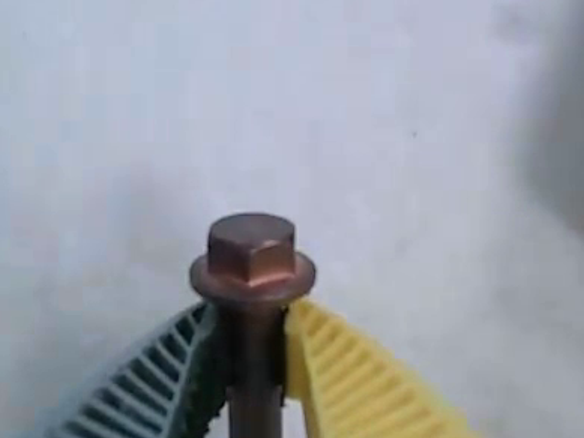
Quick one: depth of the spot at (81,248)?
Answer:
17.6 cm
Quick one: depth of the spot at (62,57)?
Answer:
19.8 cm
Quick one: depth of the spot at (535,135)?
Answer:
20.2 cm
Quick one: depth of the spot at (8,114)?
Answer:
18.9 cm
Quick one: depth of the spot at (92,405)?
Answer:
9.8 cm
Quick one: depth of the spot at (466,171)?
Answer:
19.6 cm
